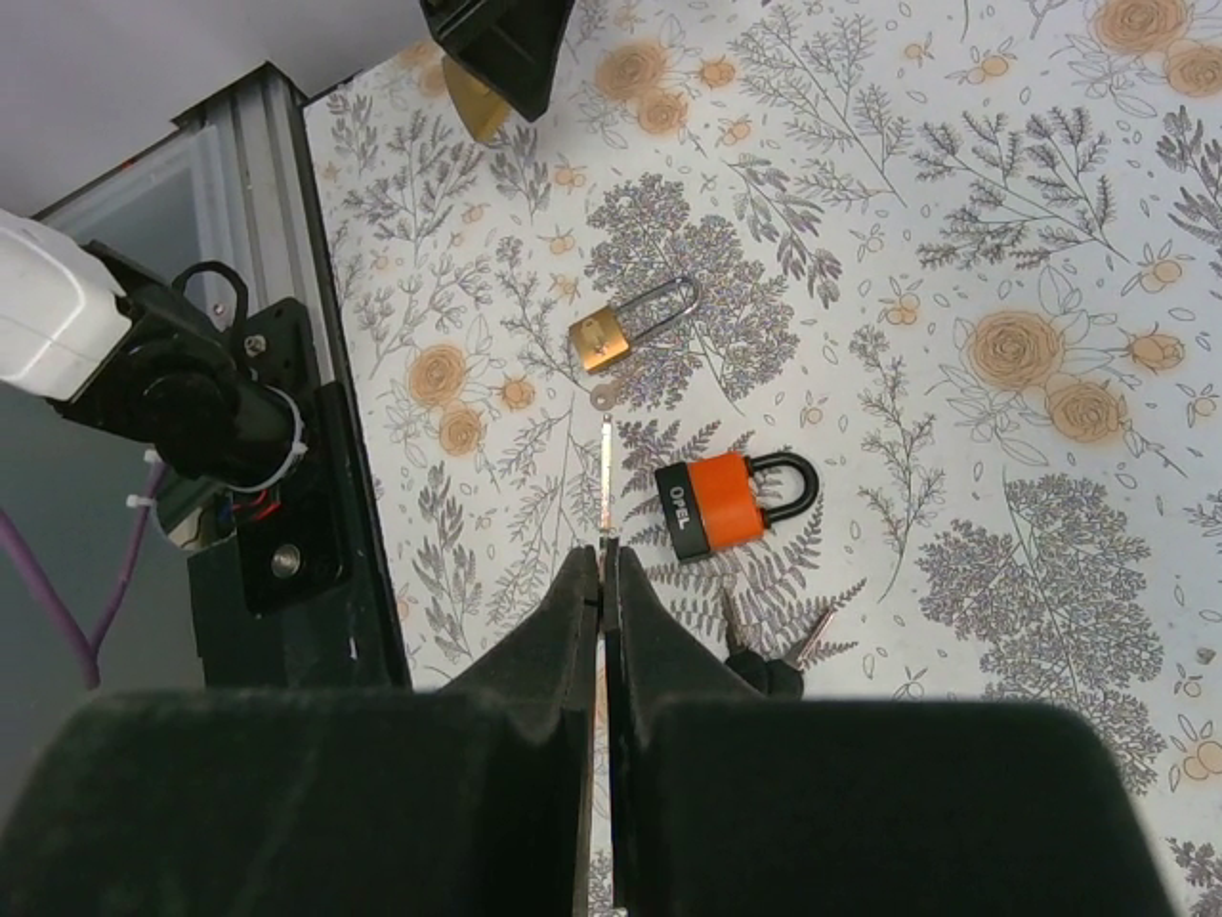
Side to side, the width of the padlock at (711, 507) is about 4 cm.
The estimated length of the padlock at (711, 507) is 7 cm.
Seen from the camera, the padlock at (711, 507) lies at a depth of 34 cm.
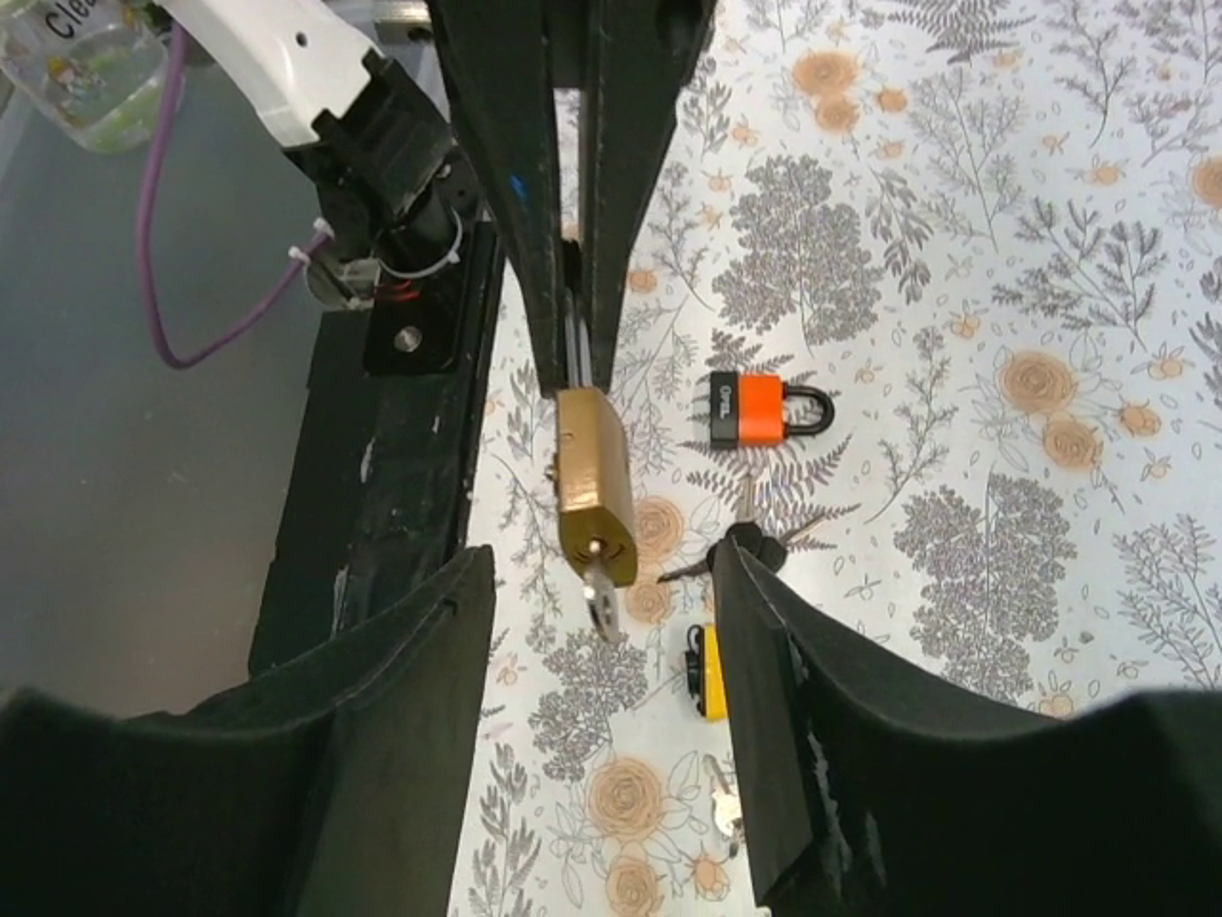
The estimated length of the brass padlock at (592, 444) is 3 cm.
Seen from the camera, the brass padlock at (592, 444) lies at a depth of 13 cm.
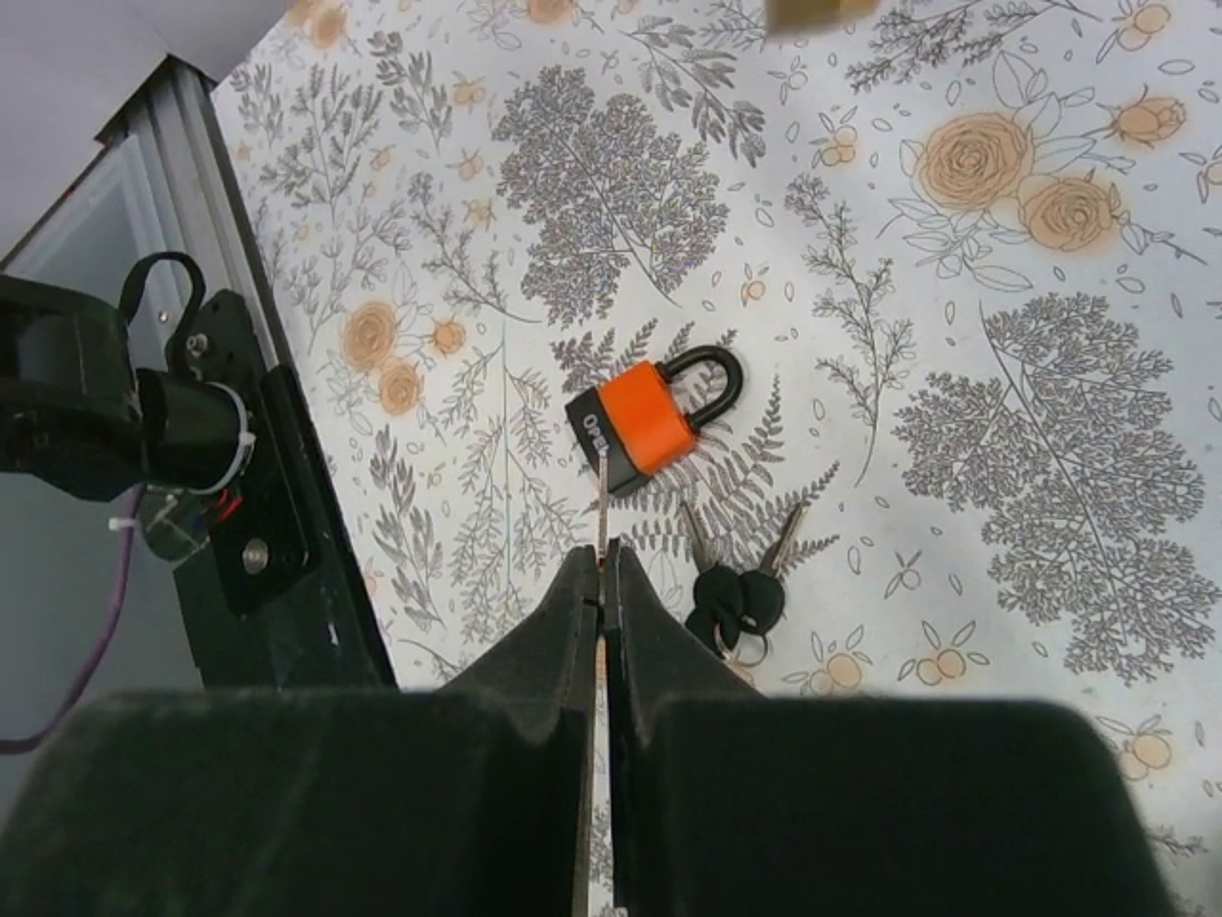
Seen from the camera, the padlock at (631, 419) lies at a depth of 31 cm.
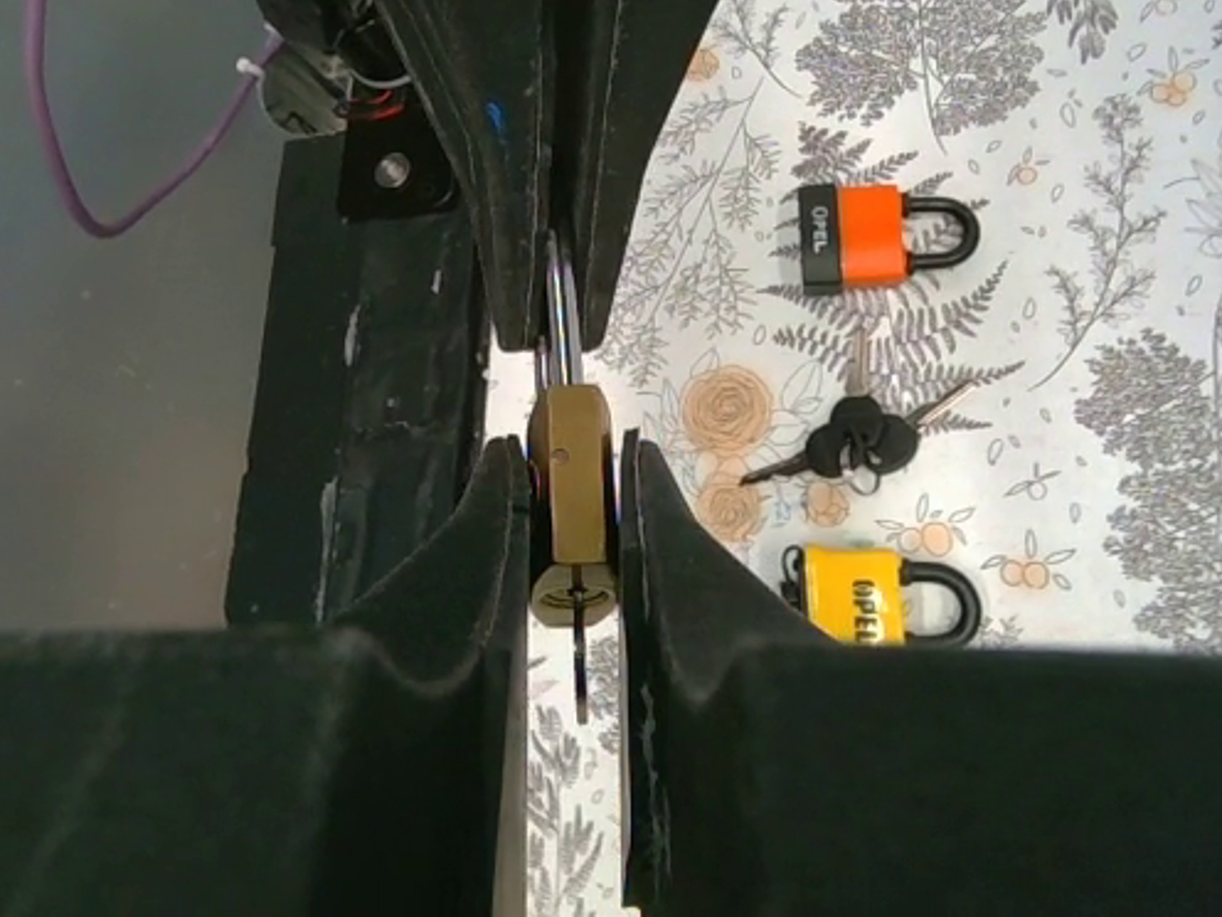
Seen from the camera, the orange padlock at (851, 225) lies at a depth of 40 cm.
